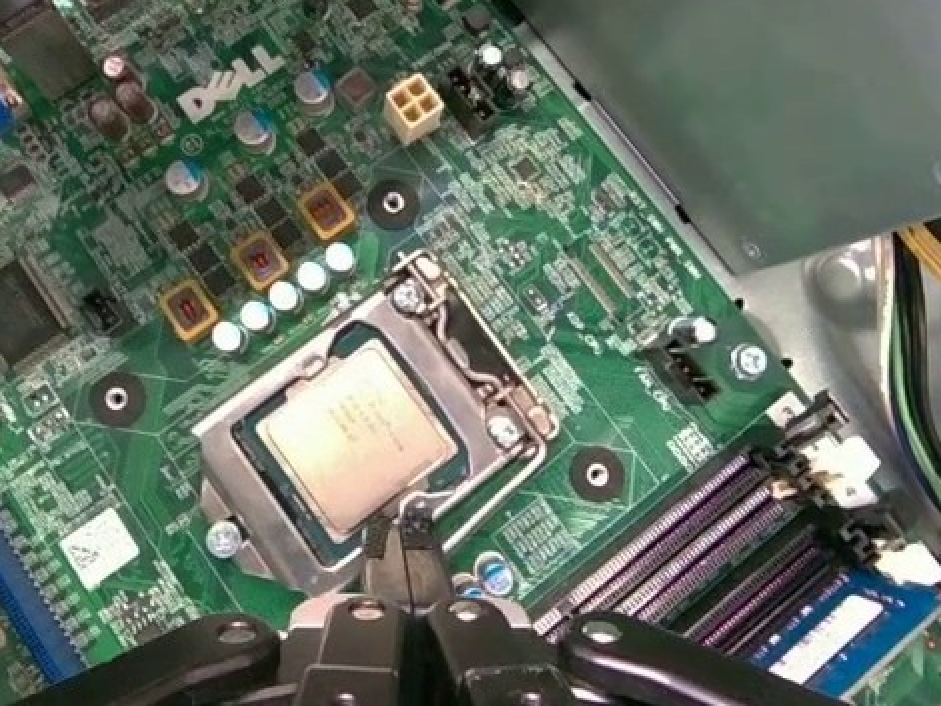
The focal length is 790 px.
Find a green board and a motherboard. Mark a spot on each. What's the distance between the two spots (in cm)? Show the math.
Green board: pixel (564, 259), depth ≈ 18.5 cm
Motherboard: pixel (276, 261), depth ≈ 17.6 cm
Gap across the image ≈ 6.6 cm
Depth gap = 18.5 − 17.6 = 0.9 cm
Distance = √(gap across the image² + depth gap²) = √(6.6² + 0.9²) = 6.7 cm
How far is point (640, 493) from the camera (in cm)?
17.5
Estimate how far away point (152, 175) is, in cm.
18.6
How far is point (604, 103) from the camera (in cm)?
19.7
